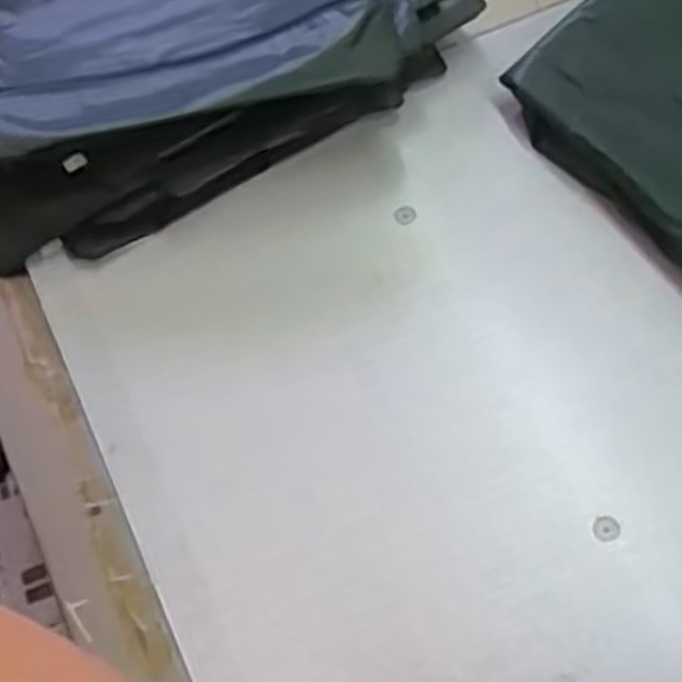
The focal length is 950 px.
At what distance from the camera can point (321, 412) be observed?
577mm

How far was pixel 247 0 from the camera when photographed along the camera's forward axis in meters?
0.678

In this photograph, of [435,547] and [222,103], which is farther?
[222,103]

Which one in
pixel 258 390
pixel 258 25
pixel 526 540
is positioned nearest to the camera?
pixel 526 540

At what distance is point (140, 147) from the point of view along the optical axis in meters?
0.606

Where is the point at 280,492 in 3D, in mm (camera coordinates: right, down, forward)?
(-34, 88, 554)

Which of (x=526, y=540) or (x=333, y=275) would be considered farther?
(x=333, y=275)

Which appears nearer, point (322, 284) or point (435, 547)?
point (435, 547)

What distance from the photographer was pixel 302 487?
0.555 metres

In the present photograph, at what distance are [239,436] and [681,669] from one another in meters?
0.279

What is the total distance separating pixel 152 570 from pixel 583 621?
23.6cm

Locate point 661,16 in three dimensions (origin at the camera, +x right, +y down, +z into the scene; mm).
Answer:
(220, -223, 640)

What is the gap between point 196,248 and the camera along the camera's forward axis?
0.630 meters

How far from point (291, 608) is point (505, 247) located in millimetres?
263

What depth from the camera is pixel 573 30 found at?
25.61 inches

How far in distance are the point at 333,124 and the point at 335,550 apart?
288 mm

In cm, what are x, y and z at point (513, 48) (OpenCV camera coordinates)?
(13.0, -21.9, 70.3)

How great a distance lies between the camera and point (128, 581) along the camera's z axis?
20.64 inches

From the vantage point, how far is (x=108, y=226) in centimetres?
62.2

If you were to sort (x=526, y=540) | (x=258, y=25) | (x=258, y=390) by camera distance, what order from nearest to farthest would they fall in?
(x=526, y=540) < (x=258, y=390) < (x=258, y=25)

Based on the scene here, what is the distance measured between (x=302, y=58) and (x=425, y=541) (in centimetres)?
31.1

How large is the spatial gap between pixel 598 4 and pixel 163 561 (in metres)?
0.467

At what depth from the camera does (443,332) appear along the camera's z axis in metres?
0.590
